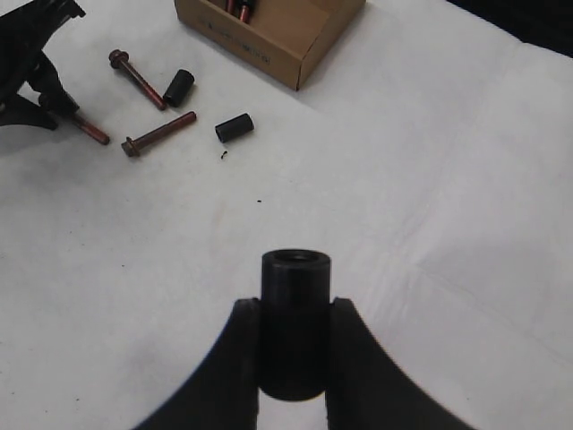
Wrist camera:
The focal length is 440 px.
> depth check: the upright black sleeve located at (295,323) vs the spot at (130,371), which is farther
the spot at (130,371)
